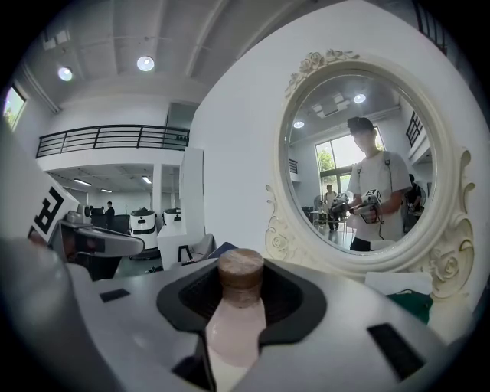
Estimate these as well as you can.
The point at (227, 247) is at a depth of 810 millimetres.
From the point at (279, 164) to the point at (279, 211) it is 170 millimetres.
For the point at (214, 257) versus the point at (182, 146), the deeper object is the point at (182, 146).
The distance from the camera to the point at (279, 164) is 403 millimetres.
As the crow flies, the point at (227, 247) to the point at (214, 257) is 152 millimetres.
